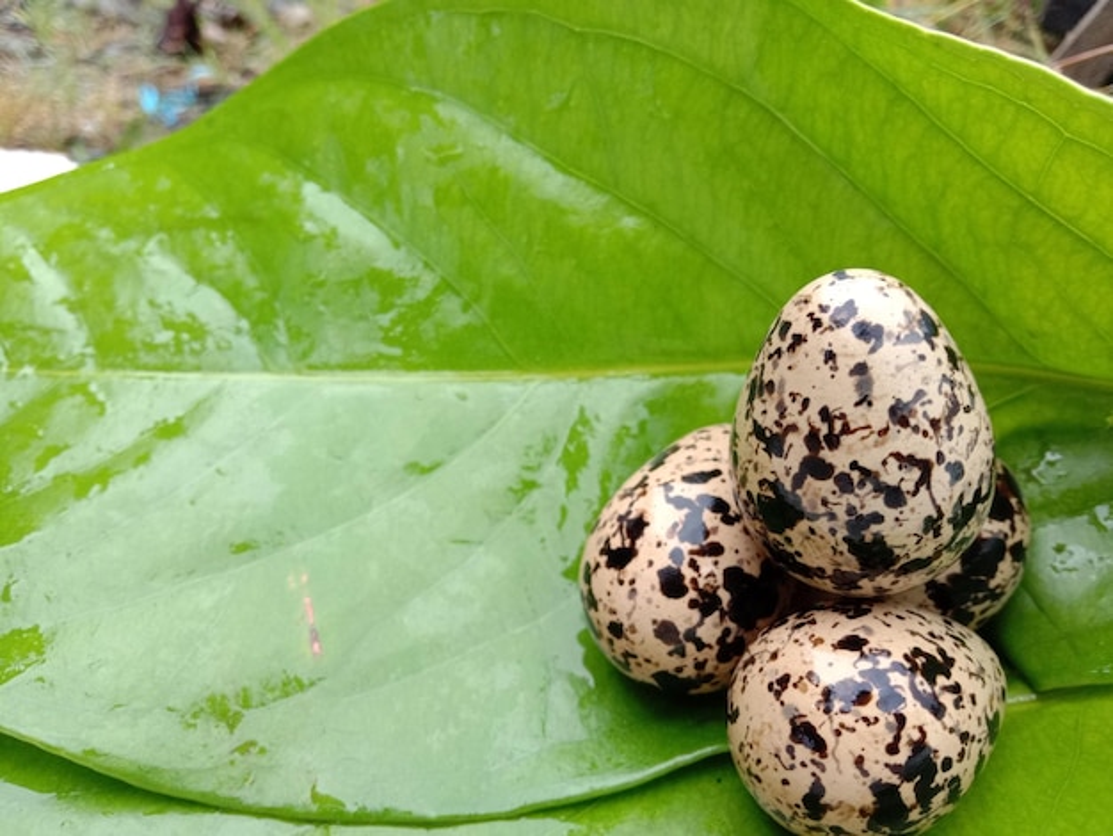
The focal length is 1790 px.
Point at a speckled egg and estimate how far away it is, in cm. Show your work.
Position in the image: (861, 438)
Edges: (843, 271), (879, 594)
Apparent size = √((879 − 843)² + (594 − 271)²) = 325 px
Actual size ≈ 3.2 cm
Depth = focal length × actual size / apparent size = 1790 × 3.2 / 325 = 17.6 cm
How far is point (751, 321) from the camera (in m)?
0.212
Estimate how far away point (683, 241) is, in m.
0.211
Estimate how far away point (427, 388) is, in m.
0.216
